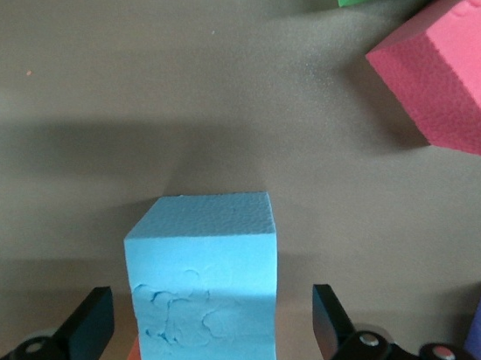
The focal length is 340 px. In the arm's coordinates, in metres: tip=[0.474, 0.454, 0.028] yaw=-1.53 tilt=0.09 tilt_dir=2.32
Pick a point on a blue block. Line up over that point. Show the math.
Blue block: pixel (204, 280)
Going straight down, the gripper lands at: (213, 291)
Offset right in the picture ≈ 0.001 m
Offset up in the picture ≈ 0.022 m
Picture right, in the arm's axes = (cos(yaw), sin(yaw)) = (cos(-1.53), sin(-1.53)) = (0.041, -0.999)
Picture up, in the arm's axes = (-sin(yaw), cos(yaw)) = (0.999, 0.041)
Move = offset right · picture right + offset up · picture up = 0.001 · (0.041, -0.999) + 0.022 · (0.999, 0.041) = (0.022, 0.000) m
New position = tip + move = (0.474, 0.454) + (0.022, 0.000) = (0.496, 0.454) m
Distance to move = √(0.022² + 0.000²) = 0.022 m
Lined up to begin with (within 0.02 m)? 0.022 ≥ 0.02, so no
